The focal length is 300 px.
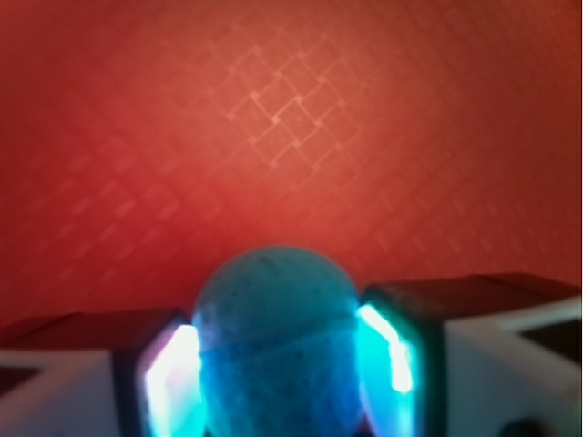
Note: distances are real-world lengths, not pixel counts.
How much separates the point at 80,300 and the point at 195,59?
2.93 inches

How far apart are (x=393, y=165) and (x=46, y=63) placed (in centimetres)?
10.2

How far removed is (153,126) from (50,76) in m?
0.032

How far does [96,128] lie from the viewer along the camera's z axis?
0.078 m

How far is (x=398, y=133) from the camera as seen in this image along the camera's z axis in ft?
0.284

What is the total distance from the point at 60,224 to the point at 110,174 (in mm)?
20

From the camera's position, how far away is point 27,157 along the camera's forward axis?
7.7cm

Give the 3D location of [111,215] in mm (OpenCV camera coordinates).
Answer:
(-45, -2, 81)

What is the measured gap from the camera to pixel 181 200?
0.082 m

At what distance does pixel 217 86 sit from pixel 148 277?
5.6 cm

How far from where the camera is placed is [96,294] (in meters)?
0.082

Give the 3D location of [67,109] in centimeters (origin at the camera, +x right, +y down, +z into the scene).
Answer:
(-5.7, -3.1, 7.7)

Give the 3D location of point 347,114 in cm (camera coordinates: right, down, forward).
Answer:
(2.0, -3.1, 8.5)

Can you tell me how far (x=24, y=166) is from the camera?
0.254ft

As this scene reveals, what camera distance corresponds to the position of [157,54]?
0.256 feet

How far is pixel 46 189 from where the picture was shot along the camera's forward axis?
79mm

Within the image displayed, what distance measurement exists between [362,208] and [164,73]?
0.066 meters

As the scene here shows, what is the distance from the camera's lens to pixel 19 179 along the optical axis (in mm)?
78
